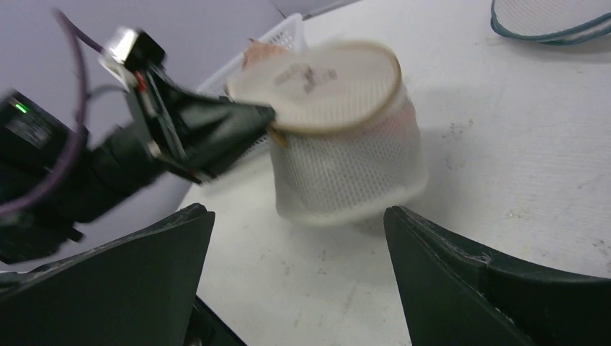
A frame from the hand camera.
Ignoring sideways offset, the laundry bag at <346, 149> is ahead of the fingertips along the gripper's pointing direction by 10 cm.
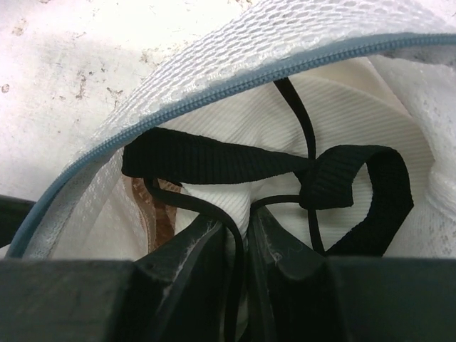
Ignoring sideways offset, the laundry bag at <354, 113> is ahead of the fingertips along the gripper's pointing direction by 3 cm.
